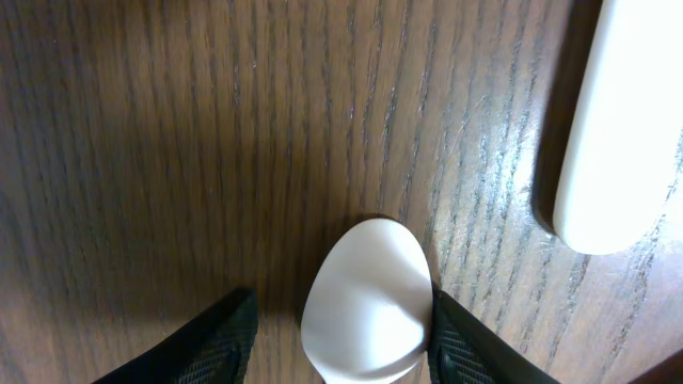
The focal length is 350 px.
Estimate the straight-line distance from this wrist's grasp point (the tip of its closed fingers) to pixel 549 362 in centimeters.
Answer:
6.5

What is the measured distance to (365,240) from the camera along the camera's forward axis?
0.085 meters

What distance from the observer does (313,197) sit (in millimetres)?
86

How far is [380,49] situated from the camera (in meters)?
0.073

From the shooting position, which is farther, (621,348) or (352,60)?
(621,348)

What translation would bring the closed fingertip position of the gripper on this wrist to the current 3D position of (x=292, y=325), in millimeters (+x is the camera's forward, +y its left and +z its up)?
(5, 13, -4)

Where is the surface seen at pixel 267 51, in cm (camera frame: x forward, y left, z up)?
(7.4, 1.5, 3.0)

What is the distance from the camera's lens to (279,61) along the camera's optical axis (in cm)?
7.5

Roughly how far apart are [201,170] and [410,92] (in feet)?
0.173

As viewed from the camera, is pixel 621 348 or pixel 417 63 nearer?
pixel 417 63

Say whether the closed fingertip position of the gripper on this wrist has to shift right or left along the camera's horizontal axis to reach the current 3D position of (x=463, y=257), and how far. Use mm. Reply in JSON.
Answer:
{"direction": "right", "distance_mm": 33}

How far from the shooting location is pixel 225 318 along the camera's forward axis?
2.89 inches

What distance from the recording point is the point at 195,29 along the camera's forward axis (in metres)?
0.073

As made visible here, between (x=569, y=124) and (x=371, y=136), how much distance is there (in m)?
0.044

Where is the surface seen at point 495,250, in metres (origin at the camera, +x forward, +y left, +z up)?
(0.089, -0.041, -0.015)

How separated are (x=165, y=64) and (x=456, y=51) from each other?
0.063 meters

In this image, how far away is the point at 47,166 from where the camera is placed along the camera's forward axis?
0.085m

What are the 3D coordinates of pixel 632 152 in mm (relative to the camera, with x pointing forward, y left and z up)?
(75, -64, 8)

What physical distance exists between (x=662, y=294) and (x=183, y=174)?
12.9cm

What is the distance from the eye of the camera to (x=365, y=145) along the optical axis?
8.1 centimetres

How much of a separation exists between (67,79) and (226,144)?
1.51 inches

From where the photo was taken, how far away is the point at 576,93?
0.246 feet

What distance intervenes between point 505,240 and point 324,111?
0.183ft
